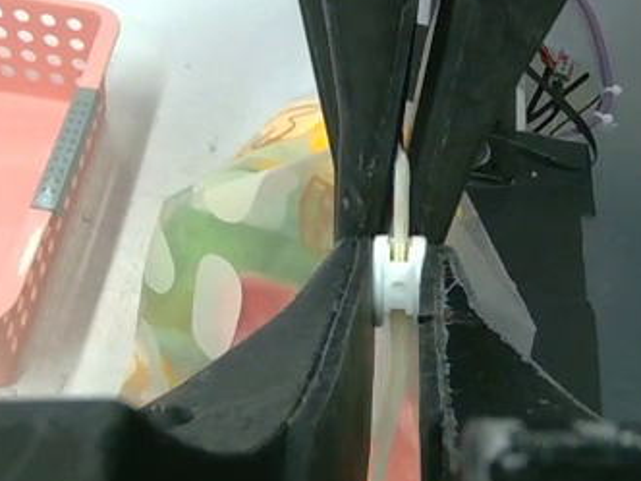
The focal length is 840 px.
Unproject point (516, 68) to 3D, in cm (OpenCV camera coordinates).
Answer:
(3.3, -2.9, 13.6)

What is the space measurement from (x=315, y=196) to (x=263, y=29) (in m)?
0.467

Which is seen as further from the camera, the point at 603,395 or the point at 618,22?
the point at 618,22

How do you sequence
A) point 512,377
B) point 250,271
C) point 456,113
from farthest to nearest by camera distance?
1. point 250,271
2. point 456,113
3. point 512,377

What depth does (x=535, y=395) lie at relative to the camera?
0.080 metres

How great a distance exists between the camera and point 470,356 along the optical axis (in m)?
0.092

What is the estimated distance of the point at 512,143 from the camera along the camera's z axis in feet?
1.868

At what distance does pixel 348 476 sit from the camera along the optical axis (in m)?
0.085

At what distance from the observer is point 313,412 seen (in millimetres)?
77

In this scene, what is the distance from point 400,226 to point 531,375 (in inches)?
2.36

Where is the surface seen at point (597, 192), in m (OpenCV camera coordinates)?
(0.194, -0.033, 0.565)

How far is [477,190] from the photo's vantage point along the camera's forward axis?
55.1 cm

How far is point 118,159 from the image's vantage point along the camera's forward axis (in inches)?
21.09

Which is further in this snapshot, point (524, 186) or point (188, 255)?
point (524, 186)

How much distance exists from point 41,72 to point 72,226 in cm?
10.2

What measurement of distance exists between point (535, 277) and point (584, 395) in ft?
0.260

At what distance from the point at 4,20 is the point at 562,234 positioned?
1.203 feet

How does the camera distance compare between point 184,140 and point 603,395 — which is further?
point 184,140

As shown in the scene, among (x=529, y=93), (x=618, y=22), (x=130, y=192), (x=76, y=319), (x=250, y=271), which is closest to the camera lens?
(x=250, y=271)

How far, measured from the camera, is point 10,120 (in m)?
0.540

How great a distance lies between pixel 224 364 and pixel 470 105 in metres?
0.068

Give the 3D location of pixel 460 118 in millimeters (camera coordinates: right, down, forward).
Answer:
(24, -21, 141)

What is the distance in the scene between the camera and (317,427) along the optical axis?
0.074 m
